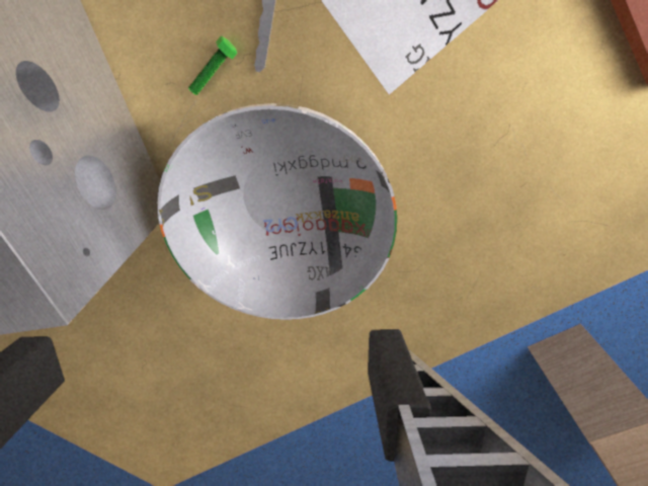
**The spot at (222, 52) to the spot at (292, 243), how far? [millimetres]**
Approx. 117mm

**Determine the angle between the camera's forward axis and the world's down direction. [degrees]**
Approx. 30 deg

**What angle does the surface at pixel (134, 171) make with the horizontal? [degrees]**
Approx. 90 deg

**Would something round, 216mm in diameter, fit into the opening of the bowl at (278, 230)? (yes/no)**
No

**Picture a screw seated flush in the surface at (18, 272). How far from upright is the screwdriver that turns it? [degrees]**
Approx. 0 deg

